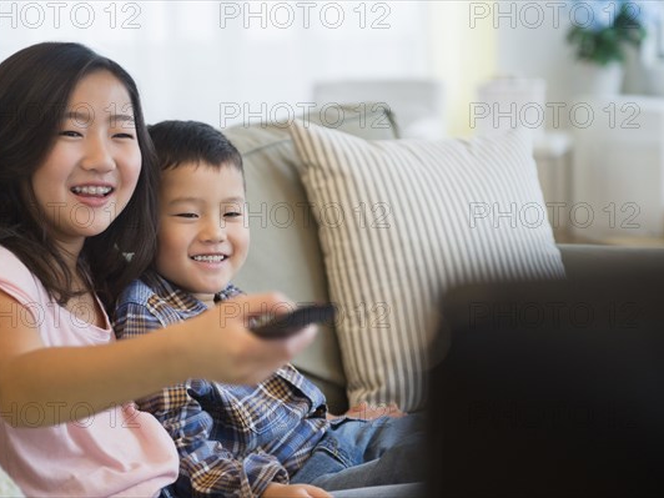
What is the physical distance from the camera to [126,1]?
3.77 meters

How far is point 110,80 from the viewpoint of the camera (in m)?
1.17

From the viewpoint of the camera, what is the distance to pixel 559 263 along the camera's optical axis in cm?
173

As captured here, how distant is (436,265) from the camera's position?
5.53 ft

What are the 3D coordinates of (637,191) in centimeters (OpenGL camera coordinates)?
(116, 22, -381)

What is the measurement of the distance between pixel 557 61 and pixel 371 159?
314 centimetres

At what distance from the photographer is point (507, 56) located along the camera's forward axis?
183 inches

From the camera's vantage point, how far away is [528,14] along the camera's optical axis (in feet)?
15.1

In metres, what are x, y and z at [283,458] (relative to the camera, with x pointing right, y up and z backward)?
(-0.06, -0.27, -1.29)

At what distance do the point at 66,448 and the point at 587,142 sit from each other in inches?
137

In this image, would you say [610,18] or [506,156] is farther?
[610,18]

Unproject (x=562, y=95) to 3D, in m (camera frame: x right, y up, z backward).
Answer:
(1.05, 0.70, -4.61)

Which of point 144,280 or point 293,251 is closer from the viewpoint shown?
point 144,280

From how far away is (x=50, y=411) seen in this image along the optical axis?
35.2 inches

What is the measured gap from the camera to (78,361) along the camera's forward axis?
0.86 m

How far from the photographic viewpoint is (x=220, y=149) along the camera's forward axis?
139 cm

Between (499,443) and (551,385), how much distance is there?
0.16ft

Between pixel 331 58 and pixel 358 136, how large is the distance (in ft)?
8.26

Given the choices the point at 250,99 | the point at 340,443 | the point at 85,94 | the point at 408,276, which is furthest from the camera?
the point at 250,99

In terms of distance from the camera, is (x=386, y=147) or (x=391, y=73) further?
(x=391, y=73)

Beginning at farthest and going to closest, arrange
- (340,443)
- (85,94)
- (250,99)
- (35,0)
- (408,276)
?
(250,99) → (35,0) → (408,276) → (340,443) → (85,94)

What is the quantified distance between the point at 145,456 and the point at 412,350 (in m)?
0.62

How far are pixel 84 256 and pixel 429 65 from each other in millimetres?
3526
